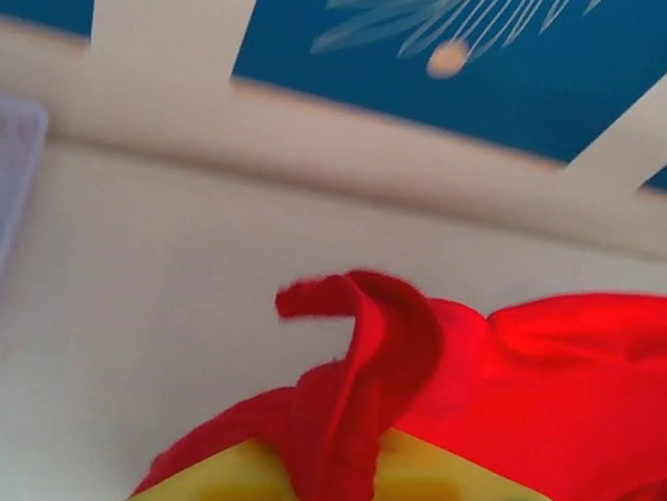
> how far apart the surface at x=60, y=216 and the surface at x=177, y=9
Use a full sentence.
The vector from the surface at x=60, y=216 to the surface at x=177, y=9 has a length of 21.7 cm.
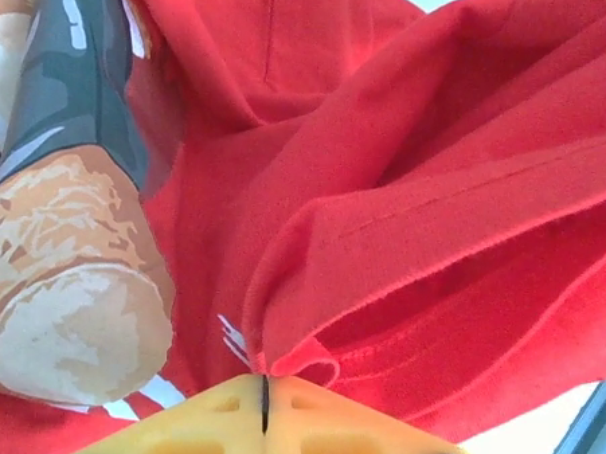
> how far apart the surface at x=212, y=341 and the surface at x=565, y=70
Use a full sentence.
The vector from the surface at x=212, y=341 to the surface at x=565, y=70 has a length of 10.0 cm.
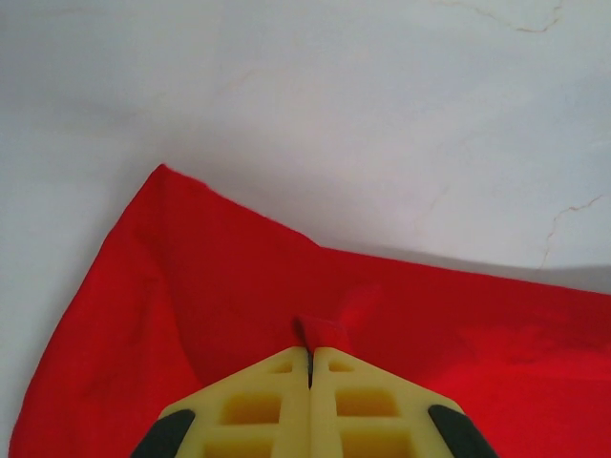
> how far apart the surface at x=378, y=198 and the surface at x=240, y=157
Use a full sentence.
The vector from the surface at x=378, y=198 to the surface at x=240, y=157 has a length of 10.3 cm.
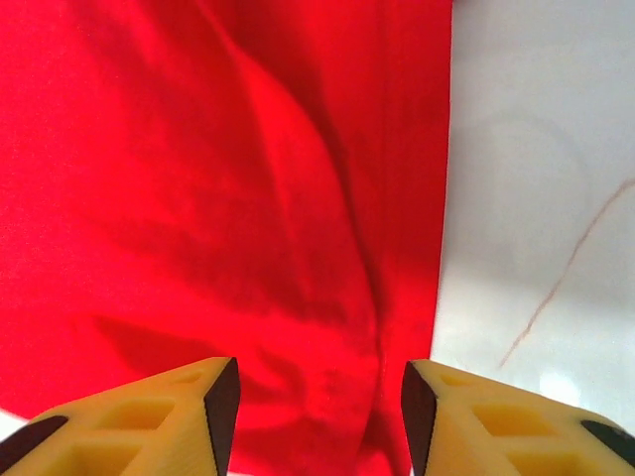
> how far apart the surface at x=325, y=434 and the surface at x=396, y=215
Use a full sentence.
The vector from the surface at x=325, y=434 to the surface at x=396, y=215 has a length of 8.2 cm.
